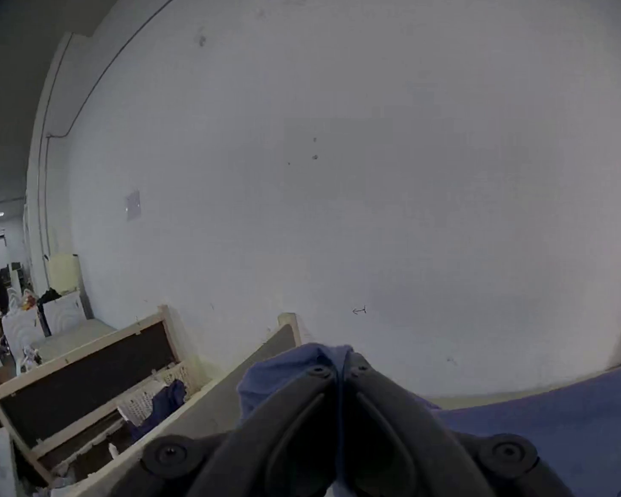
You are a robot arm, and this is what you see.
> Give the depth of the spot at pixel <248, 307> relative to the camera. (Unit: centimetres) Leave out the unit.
100.6
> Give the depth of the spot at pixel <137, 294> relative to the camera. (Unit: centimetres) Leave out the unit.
141.6
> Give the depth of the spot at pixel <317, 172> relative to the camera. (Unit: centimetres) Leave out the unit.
79.1
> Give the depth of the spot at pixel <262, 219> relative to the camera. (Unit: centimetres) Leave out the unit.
90.4
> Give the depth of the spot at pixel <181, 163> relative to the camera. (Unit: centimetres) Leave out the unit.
104.5
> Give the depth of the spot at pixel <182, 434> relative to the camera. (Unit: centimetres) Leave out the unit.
38.4
